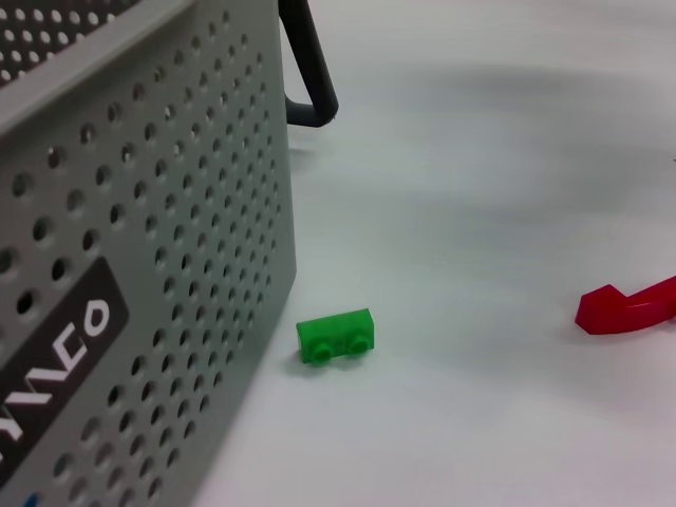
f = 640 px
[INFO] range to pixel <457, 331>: 0.280 meters
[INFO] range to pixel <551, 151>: 0.390 meters
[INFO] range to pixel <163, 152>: 0.164 meters
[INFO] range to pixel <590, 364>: 0.261 meters
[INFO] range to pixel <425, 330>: 0.281 meters
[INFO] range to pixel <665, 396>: 0.247 meters
